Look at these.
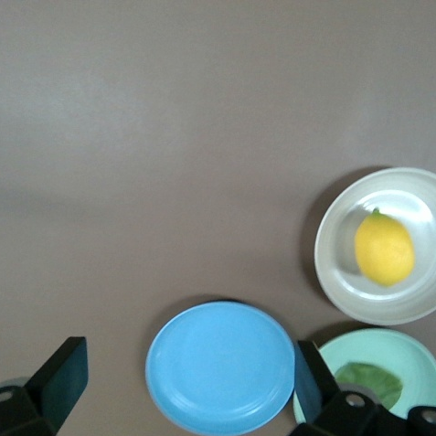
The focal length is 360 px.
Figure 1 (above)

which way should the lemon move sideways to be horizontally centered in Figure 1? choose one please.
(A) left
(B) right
A

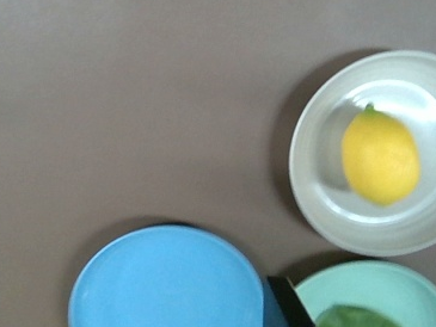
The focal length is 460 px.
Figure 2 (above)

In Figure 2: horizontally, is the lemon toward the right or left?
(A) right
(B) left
A

